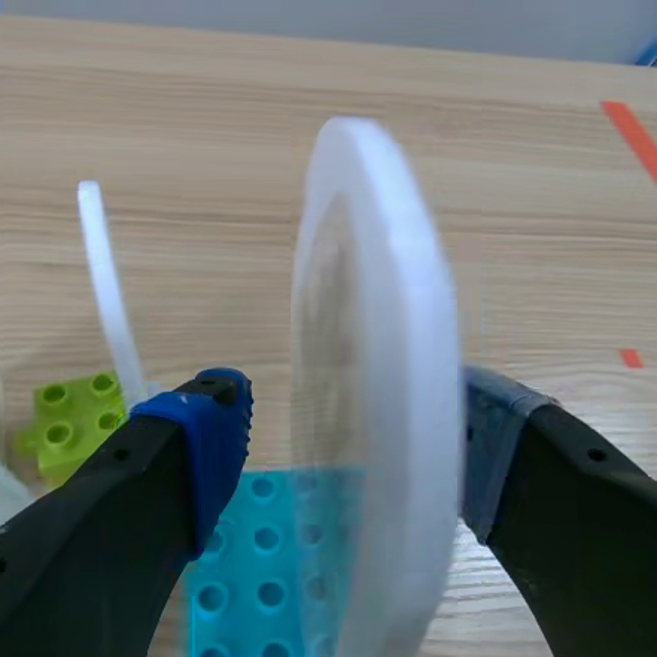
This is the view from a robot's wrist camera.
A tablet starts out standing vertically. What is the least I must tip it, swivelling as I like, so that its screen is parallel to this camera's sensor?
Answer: 47 degrees
